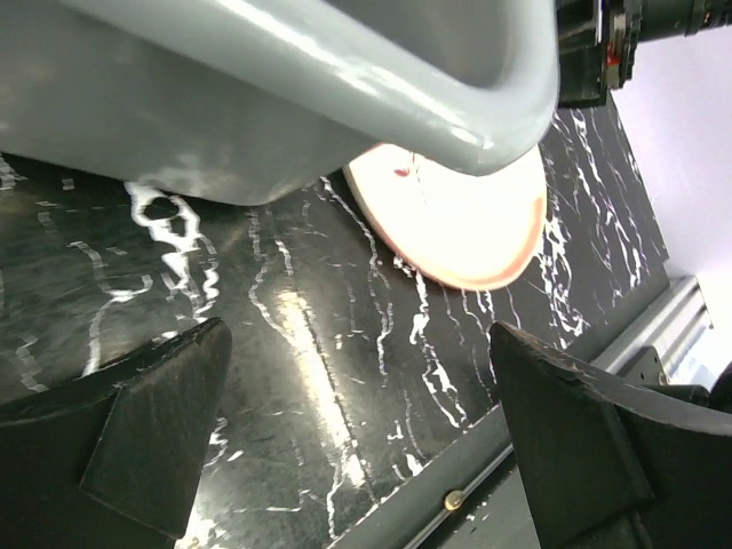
> Suppose a fan blew on the large grey plastic bin at (232, 102) from the side that faces the centre of the picture. Which way would it get pushed, left or right?
left
> Scanning sideways across the image, starting from which edge, right or left, would the large grey plastic bin at (232, 102) turn up sooner?
left
